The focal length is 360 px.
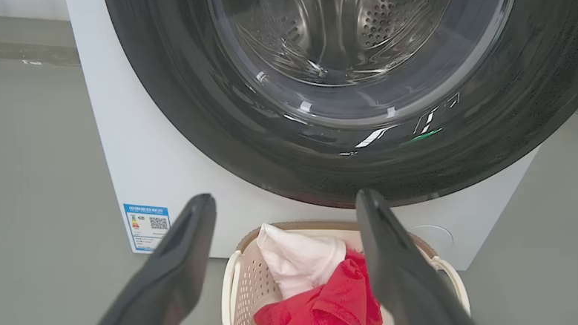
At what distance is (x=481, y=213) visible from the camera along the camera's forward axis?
0.523 m

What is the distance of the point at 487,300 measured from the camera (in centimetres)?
62.0

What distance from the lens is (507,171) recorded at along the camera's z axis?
473mm

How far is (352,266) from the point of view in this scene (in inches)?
19.18

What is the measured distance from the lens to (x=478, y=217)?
52.9 centimetres

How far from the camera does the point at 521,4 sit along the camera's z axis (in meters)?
0.369

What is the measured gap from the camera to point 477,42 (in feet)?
1.327

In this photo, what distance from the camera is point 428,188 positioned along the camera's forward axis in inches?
18.21
